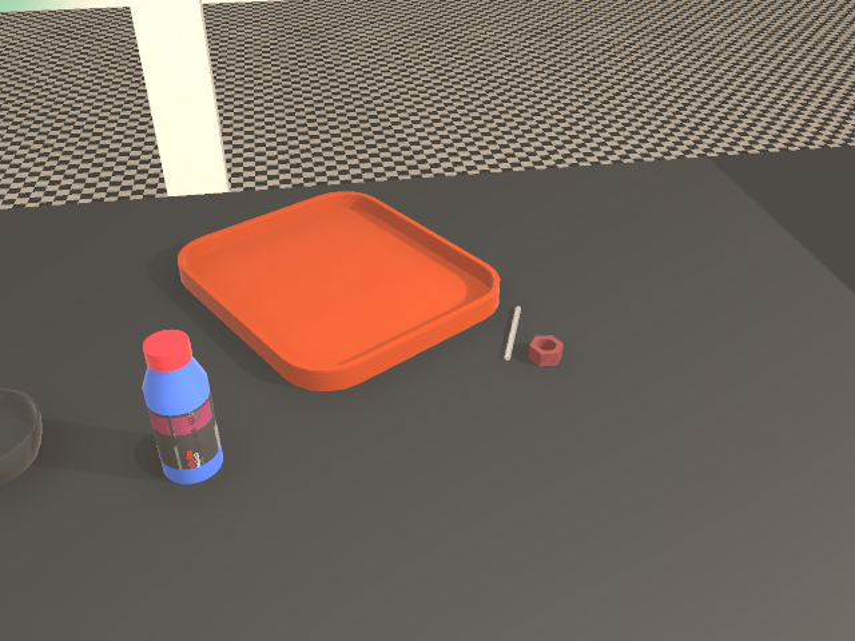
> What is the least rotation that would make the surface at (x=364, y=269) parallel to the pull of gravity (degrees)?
90°
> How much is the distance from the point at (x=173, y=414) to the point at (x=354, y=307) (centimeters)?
25cm
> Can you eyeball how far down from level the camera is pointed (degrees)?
36°
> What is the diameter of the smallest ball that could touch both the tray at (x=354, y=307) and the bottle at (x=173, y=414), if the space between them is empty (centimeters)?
9cm
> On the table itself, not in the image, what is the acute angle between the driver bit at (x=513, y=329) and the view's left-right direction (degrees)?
78°
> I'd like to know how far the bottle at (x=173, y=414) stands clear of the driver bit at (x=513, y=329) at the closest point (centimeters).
25cm
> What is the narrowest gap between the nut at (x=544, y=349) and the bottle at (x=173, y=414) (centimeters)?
27cm
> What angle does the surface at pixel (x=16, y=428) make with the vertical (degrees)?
90°
